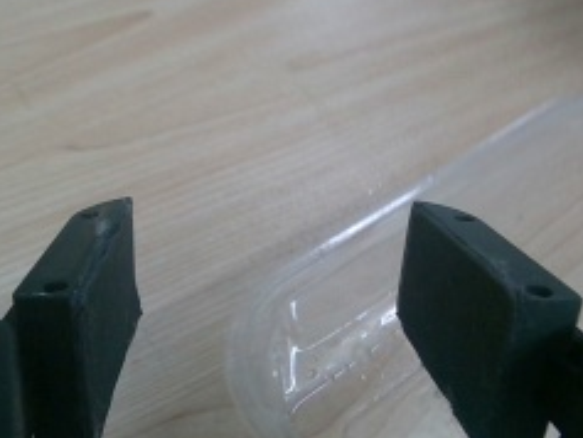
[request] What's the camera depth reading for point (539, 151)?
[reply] Approximately 8.3 inches.
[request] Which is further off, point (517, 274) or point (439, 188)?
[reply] Point (439, 188).
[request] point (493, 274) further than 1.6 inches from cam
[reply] Yes.
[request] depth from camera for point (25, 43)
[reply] Approximately 7.9 inches.
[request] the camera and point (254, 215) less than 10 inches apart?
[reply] Yes.
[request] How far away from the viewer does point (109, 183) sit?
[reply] Approximately 6.9 inches.
